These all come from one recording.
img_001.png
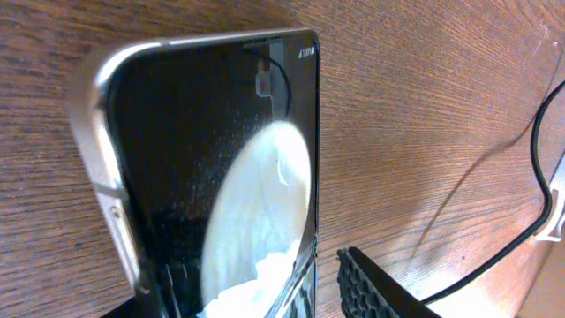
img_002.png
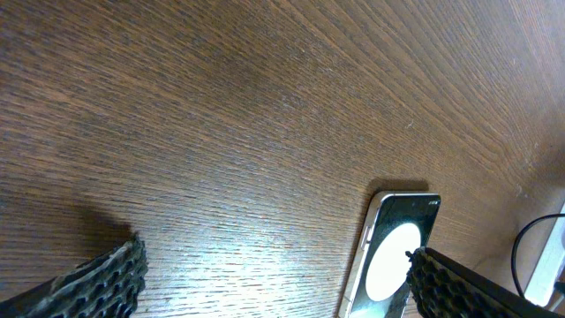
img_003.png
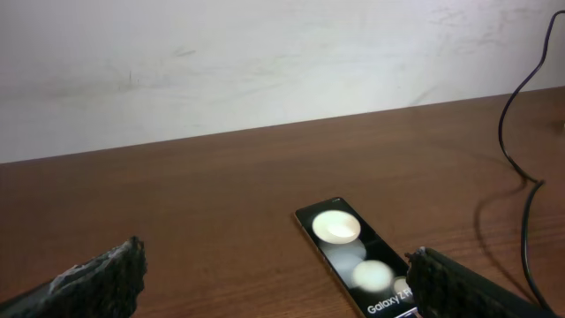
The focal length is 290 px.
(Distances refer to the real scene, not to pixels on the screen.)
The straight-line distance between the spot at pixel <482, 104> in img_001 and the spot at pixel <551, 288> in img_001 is 0.80 metres.
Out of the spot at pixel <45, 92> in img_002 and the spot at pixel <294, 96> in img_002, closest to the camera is the spot at pixel <45, 92> in img_002.
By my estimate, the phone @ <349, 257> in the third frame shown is 0.30 metres from the camera.
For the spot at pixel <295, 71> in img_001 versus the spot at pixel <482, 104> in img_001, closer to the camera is the spot at pixel <295, 71> in img_001.
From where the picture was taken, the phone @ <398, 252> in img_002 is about 0.19 metres away.
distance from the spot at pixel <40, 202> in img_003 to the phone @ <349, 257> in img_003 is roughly 0.46 metres
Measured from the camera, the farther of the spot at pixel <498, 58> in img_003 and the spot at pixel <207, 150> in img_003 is the spot at pixel <498, 58> in img_003.
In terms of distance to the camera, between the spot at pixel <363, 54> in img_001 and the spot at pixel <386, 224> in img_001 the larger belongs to the spot at pixel <386, 224> in img_001.
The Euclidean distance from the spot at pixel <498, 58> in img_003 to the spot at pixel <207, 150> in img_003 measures 0.69 metres.
